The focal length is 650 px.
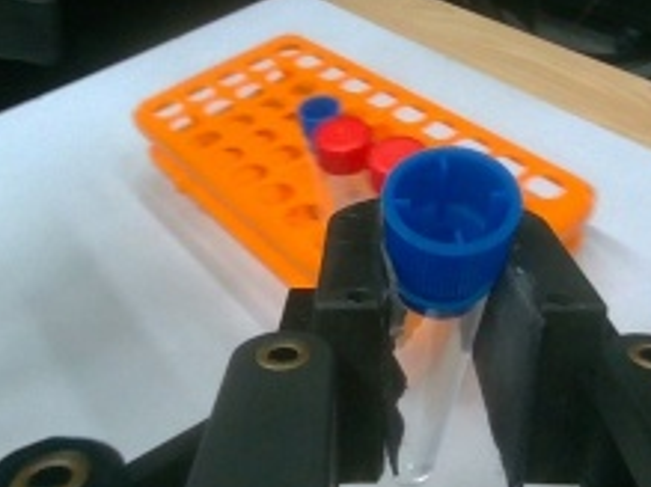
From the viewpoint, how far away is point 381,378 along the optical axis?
0.08 meters

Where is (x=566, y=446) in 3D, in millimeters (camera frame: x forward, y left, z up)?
(78, -30, -25)

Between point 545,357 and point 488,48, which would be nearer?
point 545,357

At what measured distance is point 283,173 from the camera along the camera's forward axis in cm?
32.4

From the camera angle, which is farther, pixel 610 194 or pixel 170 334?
pixel 610 194

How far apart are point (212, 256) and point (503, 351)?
0.29 m

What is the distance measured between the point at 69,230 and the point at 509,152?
0.841 feet

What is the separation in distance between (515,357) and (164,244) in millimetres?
313

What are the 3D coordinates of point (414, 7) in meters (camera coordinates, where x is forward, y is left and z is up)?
(0.583, -0.083, 0.218)

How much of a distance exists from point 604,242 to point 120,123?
335mm

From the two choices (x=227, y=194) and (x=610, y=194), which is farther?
(x=610, y=194)

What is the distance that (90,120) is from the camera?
0.48 metres

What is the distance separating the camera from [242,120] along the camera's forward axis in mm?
369

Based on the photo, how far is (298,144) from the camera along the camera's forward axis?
34.0cm

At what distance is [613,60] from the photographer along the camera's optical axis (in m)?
1.56

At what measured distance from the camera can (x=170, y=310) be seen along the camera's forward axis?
33.5 centimetres

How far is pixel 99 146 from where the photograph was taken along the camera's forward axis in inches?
17.75
